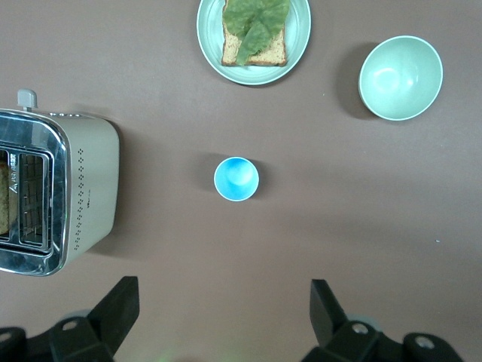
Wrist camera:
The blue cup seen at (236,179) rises 4.5 cm from the table.
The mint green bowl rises 4.9 cm from the table.
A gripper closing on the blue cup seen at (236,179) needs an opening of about 8.3 cm.
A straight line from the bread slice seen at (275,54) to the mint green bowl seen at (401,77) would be 23.2 cm long.
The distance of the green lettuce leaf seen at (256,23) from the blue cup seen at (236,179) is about 27.9 cm.
